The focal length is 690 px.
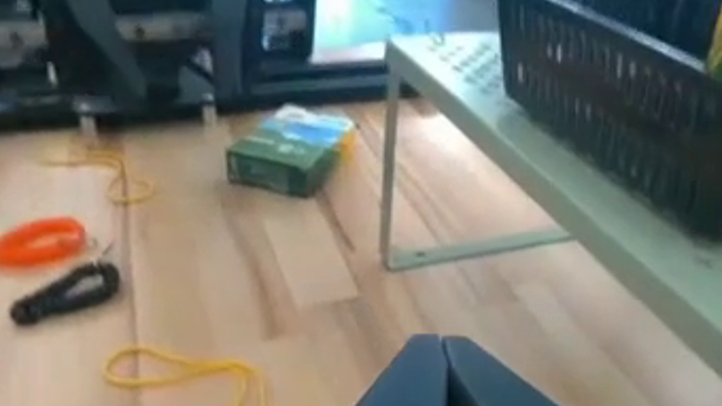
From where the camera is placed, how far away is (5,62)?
0.367m

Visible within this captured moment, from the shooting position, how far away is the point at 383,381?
0.278ft

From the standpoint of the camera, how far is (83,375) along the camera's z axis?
369 mm

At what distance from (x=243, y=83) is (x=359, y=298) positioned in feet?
0.485

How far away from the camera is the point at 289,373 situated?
1.225ft

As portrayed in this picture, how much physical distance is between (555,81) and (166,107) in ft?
1.567

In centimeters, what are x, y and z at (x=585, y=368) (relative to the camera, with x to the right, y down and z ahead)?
(12.8, 9.4, 38.1)

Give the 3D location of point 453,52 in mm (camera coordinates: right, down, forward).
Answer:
(50, -80, 372)

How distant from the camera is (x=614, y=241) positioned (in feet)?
0.697

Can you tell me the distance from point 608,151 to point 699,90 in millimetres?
53

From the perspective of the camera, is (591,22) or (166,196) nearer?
(591,22)

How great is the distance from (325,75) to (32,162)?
0.297 meters

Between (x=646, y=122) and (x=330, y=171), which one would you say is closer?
(x=646, y=122)

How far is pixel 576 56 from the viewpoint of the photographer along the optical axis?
0.247 metres

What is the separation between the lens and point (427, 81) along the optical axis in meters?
0.344

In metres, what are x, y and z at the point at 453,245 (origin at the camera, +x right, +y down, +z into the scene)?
(0.066, 0.031, 0.487)

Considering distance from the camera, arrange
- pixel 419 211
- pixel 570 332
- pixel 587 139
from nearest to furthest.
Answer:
pixel 587 139, pixel 570 332, pixel 419 211

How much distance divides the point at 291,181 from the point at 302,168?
0.016 metres

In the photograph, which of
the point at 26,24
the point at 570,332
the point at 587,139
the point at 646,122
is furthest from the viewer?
the point at 570,332

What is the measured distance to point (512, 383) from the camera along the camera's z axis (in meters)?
0.084

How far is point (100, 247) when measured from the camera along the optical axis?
1.559 feet

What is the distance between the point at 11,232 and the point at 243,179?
0.170 metres

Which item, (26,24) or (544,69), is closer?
(544,69)
